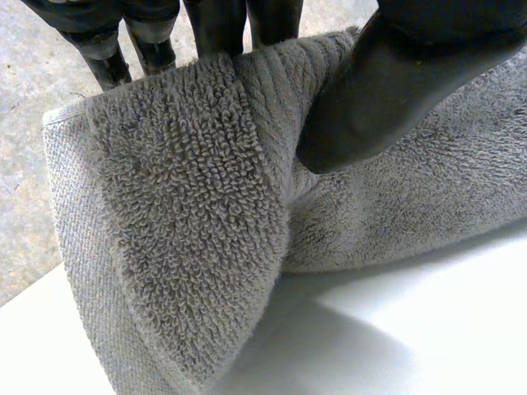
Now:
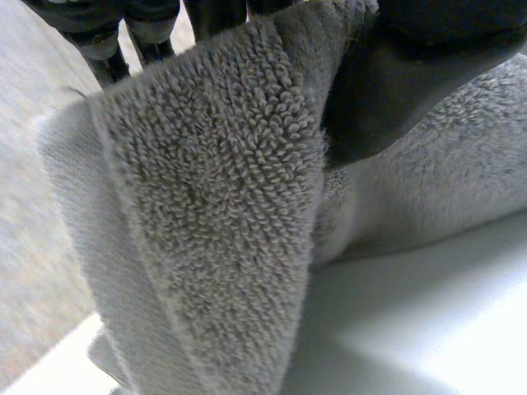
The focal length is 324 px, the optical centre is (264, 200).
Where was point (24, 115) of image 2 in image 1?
[15, 57]
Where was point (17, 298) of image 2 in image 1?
[12, 227]
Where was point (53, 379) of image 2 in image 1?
[45, 297]
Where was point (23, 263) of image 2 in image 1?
[17, 197]
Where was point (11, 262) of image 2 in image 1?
[6, 195]
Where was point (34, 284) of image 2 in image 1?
[28, 217]
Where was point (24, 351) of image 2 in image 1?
[19, 274]
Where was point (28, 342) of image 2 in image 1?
[23, 266]
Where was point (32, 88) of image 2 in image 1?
[23, 29]
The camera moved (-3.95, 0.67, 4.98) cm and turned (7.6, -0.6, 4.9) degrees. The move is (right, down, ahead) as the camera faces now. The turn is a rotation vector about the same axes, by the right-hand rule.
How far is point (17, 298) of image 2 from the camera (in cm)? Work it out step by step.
Match in image 1: (12, 227)
Lens distortion: small
Without the rotation = (12, 227) rotated by (-7.6, 0.6, -4.9) degrees = (16, 292)
Disparity in y = 292 − 298 = -6 px, too small to triangulate
Depth ≈ 48.6 cm
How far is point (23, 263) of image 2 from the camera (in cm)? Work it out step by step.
Match in image 1: (17, 197)
Lens distortion: small
Without the rotation = (17, 197) rotated by (-7.6, 0.6, -4.9) degrees = (22, 261)
Disparity in y = 261 − 263 = -2 px, too small to triangulate
Depth ≈ 49.4 cm
